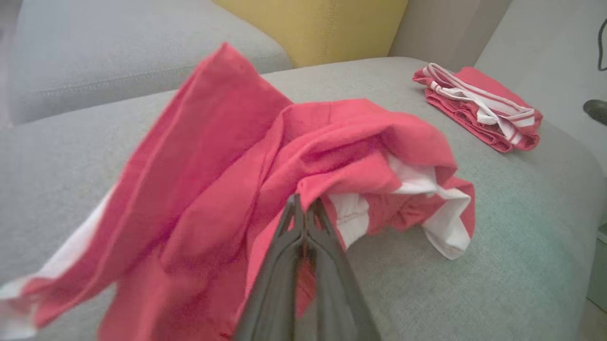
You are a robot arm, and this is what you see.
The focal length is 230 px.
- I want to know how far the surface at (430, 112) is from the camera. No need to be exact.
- 34 centimeters.
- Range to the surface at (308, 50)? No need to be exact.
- It's about 59 centimeters away.
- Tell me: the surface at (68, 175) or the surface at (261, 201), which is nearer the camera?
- Looks like the surface at (261, 201).
